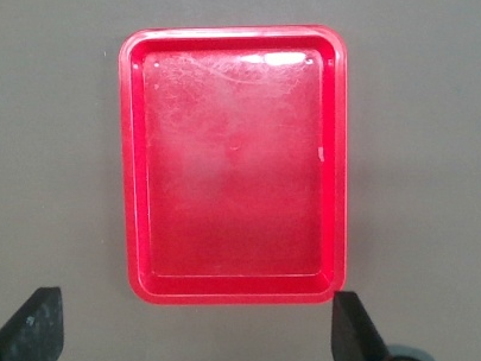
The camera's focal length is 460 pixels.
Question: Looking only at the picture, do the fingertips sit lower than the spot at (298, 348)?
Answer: no

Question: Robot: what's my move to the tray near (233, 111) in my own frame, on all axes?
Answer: right 0.016 meters, then up 0.040 meters, then forward 0.413 meters

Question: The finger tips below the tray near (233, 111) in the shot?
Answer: yes

